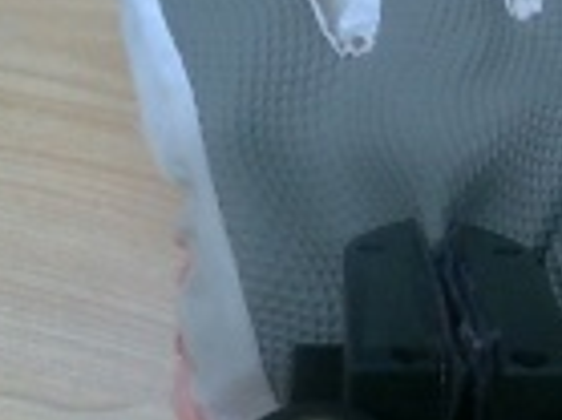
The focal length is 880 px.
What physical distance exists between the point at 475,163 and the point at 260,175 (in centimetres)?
3.2

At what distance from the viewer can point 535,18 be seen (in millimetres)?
151

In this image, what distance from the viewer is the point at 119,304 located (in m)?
0.193

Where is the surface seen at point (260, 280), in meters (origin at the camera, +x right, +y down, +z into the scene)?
(-0.002, 0.010, 0.120)

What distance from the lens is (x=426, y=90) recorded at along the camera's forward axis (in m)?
0.141

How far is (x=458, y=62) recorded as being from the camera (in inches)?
5.70

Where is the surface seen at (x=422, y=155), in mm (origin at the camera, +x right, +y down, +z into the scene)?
(22, -8, 132)

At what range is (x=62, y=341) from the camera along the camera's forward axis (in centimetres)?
19.1

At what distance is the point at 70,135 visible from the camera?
0.734ft

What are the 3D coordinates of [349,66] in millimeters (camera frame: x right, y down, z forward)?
(12, -23, 144)

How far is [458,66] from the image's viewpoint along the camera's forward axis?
0.144 m

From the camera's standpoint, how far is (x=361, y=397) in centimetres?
7.8

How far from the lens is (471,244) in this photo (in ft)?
0.337

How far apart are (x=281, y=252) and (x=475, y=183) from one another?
1.23 inches

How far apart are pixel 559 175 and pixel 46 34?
0.160m

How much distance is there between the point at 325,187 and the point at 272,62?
1.01 inches
